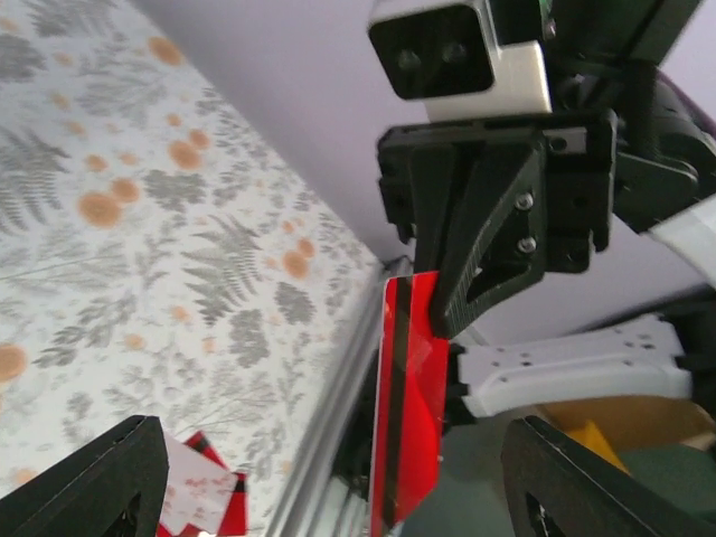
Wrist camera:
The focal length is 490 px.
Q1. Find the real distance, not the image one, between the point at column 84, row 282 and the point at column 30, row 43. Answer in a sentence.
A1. The distance from the point at column 84, row 282 to the point at column 30, row 43 is 28.3 centimeters.

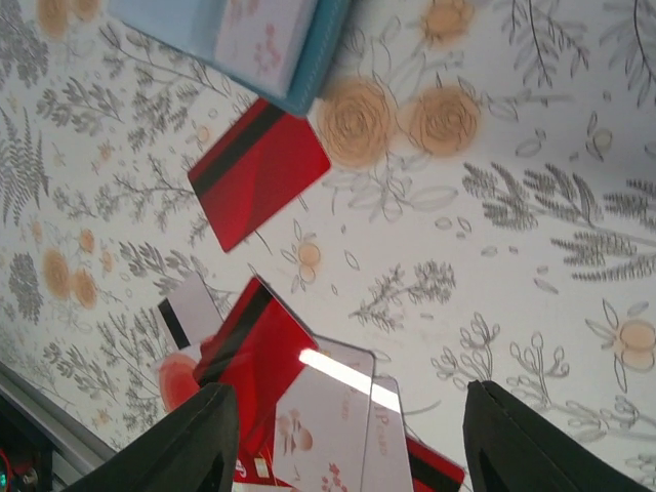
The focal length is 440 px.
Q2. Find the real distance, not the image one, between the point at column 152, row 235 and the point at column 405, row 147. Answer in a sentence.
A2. The distance from the point at column 152, row 235 to the point at column 405, row 147 is 17.9 centimeters.

